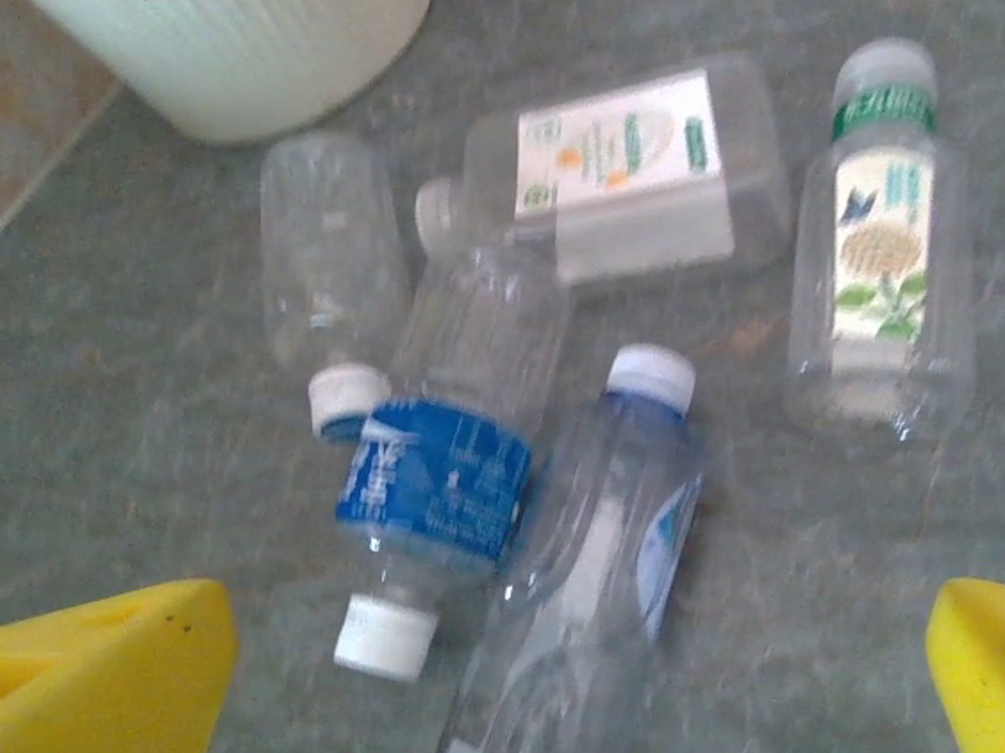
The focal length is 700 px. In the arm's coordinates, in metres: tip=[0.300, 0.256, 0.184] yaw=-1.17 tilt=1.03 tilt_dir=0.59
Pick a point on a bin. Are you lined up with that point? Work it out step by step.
Bin: at (234, 18)
Going straight down, the gripper lands at: (729, 709)
Offset right in the picture ≈ -0.224 m
Offset up in the picture ≈ 0.343 m
Picture right, in the arm's axes = (cos(yaw), sin(yaw)) = (cos(-1.17), sin(-1.17)) = (0.390, -0.921)
Picture up, in the arm's axes = (-sin(yaw), cos(yaw)) = (0.921, 0.390)
Move = offset right × picture right + offset up × picture up = -0.224 × (0.390, -0.921) + 0.343 × (0.921, 0.390) = (0.229, 0.340) m
Goal = tip + move = (0.300, 0.256) + (0.229, 0.340) = (0.529, 0.596) m
Distance to move = √(0.229² + 0.340²) = 0.410 m
Lined up (within 0.02 m)? 0.410 ≥ 0.02, so no
